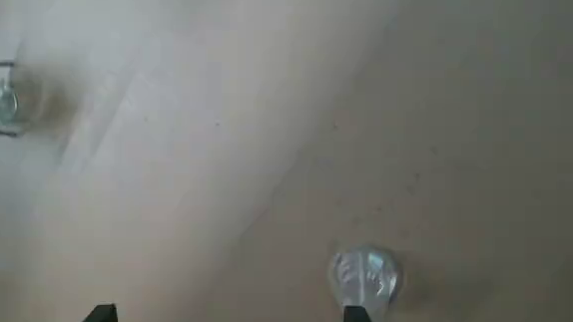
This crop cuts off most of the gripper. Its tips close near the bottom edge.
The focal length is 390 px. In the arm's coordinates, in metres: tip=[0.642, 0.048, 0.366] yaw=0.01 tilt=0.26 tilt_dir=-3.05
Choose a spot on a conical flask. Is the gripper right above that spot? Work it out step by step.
Conical flask: pixel (366, 278)
Going straight down, the gripper lands at: (320, 178)
Gap right in the image ~ 0.062 m
Gap up in the image ~ -0.132 m
Image right, in the arm's axes = (cos(yaw), sin(yaw)) = (cos(0.01), sin(0.01)) = (1.000, 0.010)
Image up, in the arm's axes = (-sin(yaw), cos(yaw)) = (-0.010, 1.000)
Move = gap right * image right + gap up * image up = 0.062 * (1.000, 0.010) + (-0.132) * (-0.010, 1.000) = (0.063, -0.131) m
Target = tip + move = (0.642, 0.048) + (0.063, -0.131) = (0.705, -0.083) m
Distance to move = sqrt(0.063**2 + (-0.131)**2) = 0.145 m
Lined up (within 0.02 m)? 0.145 >= 0.02, so no
